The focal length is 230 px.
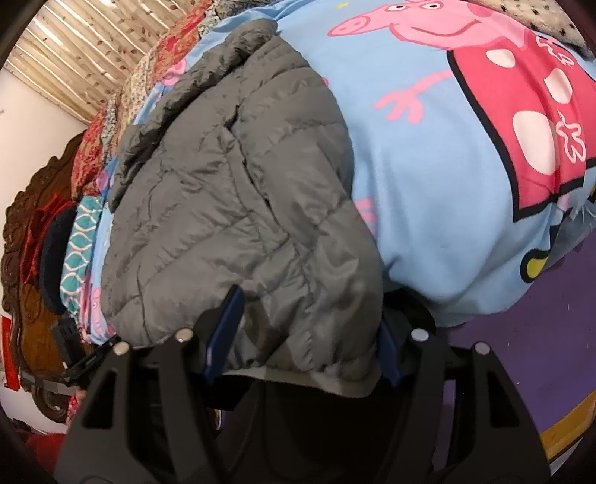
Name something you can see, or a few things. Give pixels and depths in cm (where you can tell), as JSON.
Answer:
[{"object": "jacket", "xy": [231, 209], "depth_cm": 14.0}, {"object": "teal patterned cloth", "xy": [80, 238]}, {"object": "purple floor mat", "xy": [522, 354]}, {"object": "carved dark wooden headboard", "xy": [13, 240]}, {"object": "bedspread", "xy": [428, 186], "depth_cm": 9.7}]

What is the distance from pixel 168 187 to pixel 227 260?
5.56 inches

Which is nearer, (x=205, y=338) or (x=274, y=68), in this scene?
(x=205, y=338)

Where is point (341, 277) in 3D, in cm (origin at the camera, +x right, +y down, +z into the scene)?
(1.6, 1.6, 8.9)

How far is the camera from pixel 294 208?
10.6 centimetres

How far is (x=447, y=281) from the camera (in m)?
0.094

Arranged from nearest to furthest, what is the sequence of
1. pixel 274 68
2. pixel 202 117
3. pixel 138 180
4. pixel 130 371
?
pixel 130 371 < pixel 274 68 < pixel 202 117 < pixel 138 180

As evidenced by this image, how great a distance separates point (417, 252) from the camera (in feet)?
0.325

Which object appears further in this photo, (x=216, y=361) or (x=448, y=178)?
(x=448, y=178)

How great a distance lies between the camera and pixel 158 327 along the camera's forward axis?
6.22 inches

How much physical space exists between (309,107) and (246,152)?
1.89 inches

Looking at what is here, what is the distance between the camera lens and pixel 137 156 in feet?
1.129

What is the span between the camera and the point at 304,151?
0.108 meters

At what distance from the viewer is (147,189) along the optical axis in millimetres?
287

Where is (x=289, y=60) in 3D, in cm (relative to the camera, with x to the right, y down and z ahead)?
(-1.1, -16.7, 17.2)

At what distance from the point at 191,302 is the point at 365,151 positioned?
14.6 centimetres

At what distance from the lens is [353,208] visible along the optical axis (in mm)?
100

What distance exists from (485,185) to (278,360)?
14.3 centimetres
